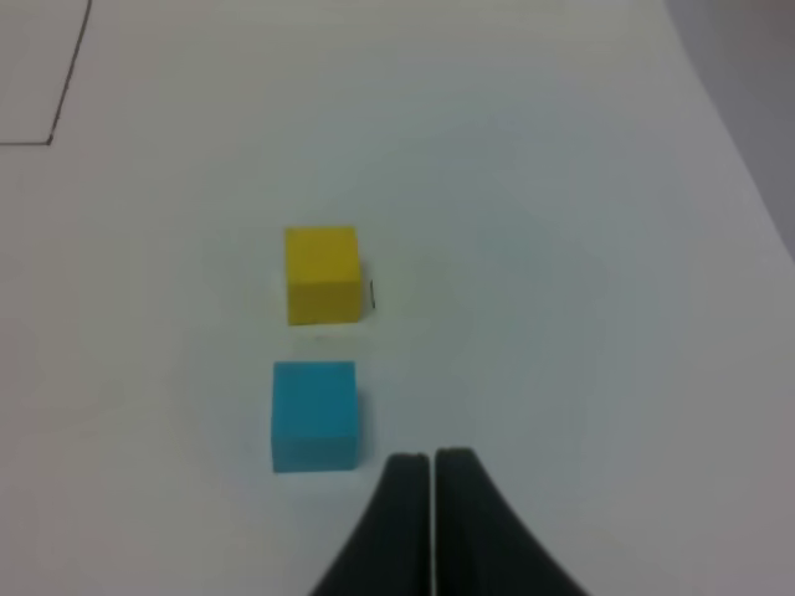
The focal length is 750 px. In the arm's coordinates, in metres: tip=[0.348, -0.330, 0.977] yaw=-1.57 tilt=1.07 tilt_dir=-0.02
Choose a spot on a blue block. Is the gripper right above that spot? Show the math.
Blue block: at (316, 400)
Spot straight below the gripper: below the image
Error right in the image ≈ -0.033 m
Error up in the image ≈ 0.130 m
Image right, in the arm's axes = (cos(yaw), sin(yaw)) = (cos(-1.57), sin(-1.57)) = (0.001, -1.000)
Image up, in the arm's axes = (-sin(yaw), cos(yaw)) = (1.000, 0.001)
Move = error right * image right + error up * image up = -0.033 * (0.001, -1.000) + 0.130 * (1.000, 0.001) = (0.130, 0.033) m
Goal = tip + move = (0.348, -0.330) + (0.130, 0.033) = (0.478, -0.297) m
Length of the move = sqrt(0.130^2 + 0.033^2) = 0.134 m
Lined up (within 0.02 m)? 0.134 >= 0.02, so no
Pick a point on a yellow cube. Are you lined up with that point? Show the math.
Yellow cube: at (324, 272)
Spot straight below the gripper: below the image
Error right in the image ≈ -0.033 m
Error up in the image ≈ 0.205 m
Image right, in the arm's axes = (cos(yaw), sin(yaw)) = (cos(-1.57), sin(-1.57)) = (0.001, -1.000)
Image up, in the arm's axes = (-sin(yaw), cos(yaw)) = (1.000, 0.001)
Move = error right * image right + error up * image up = -0.033 * (0.001, -1.000) + 0.205 * (1.000, 0.001) = (0.205, 0.033) m
Goal = tip + move = (0.348, -0.330) + (0.205, 0.033) = (0.553, -0.297) m
Length of the move = sqrt(0.205^2 + 0.033^2) = 0.208 m
Lined up (within 0.02 m)? 0.208 >= 0.02, so no
